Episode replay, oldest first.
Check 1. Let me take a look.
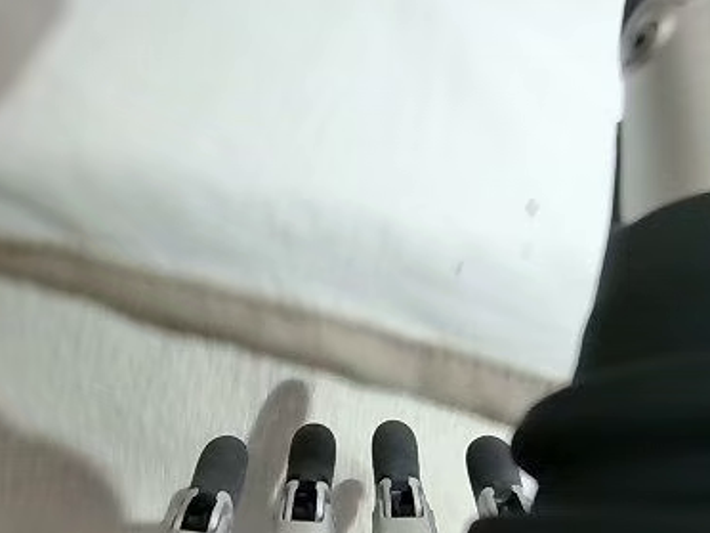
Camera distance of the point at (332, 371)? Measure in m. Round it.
Approx. 0.27 metres.
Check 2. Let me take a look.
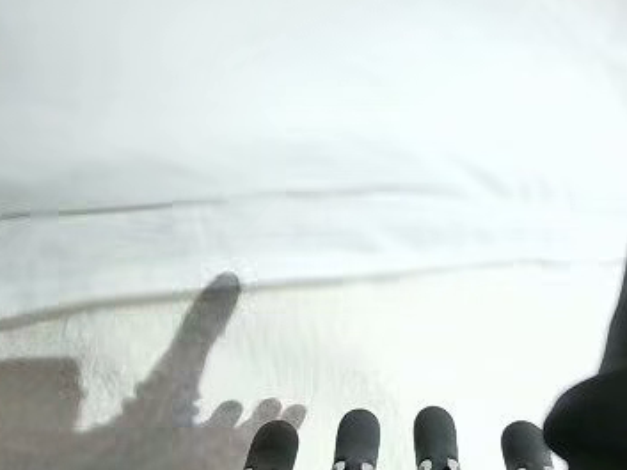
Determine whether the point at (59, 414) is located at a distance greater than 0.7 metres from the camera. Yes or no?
No.
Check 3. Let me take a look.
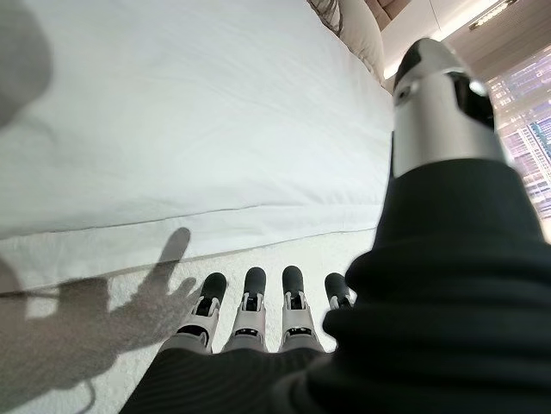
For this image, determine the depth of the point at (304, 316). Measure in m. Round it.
Approx. 0.12 metres.
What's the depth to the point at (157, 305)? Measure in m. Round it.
Approx. 0.27 metres.
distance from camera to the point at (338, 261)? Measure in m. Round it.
Approx. 0.36 metres.
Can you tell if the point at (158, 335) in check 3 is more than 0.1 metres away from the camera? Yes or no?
Yes.
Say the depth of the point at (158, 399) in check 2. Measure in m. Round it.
Approx. 0.28 metres.
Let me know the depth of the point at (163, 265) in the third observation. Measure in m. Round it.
Approx. 0.29 metres.
